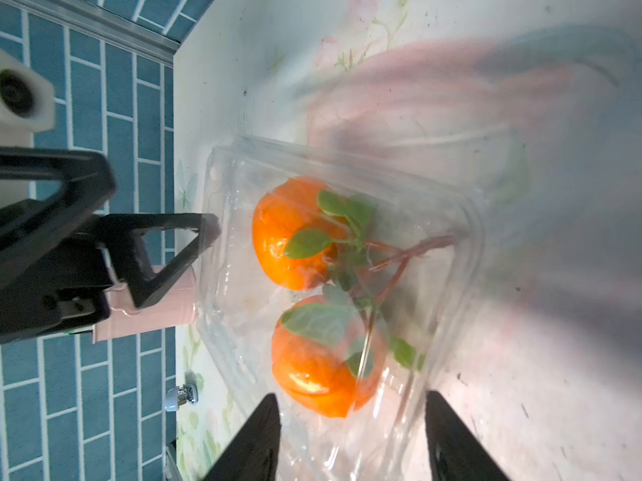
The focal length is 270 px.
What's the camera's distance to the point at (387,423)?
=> 15.8 centimeters
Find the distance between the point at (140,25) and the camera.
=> 47.8 centimeters
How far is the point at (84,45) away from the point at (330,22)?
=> 49.0 centimeters
